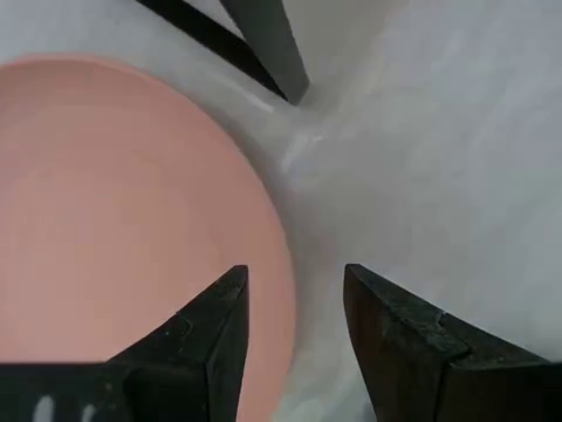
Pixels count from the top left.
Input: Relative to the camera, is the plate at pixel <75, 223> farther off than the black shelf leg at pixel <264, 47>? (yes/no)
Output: yes
